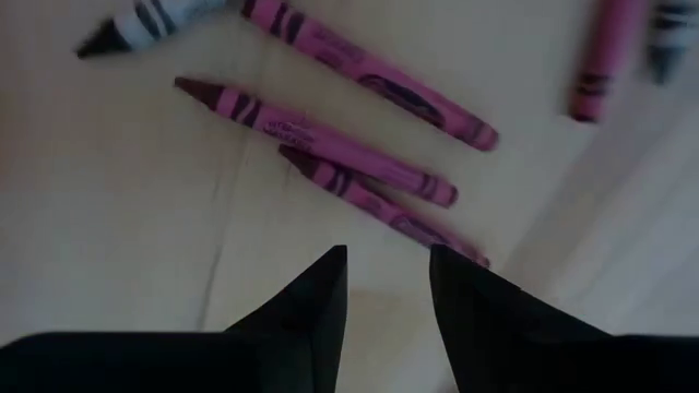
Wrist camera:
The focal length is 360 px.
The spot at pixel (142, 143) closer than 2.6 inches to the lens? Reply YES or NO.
NO
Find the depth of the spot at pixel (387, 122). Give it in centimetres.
10.7 centimetres
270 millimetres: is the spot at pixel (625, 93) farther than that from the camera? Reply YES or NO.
NO
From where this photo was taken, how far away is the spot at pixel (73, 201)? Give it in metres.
0.104 metres
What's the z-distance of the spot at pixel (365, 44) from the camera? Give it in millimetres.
96 millimetres
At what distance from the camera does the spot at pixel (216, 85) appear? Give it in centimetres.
9.3 centimetres
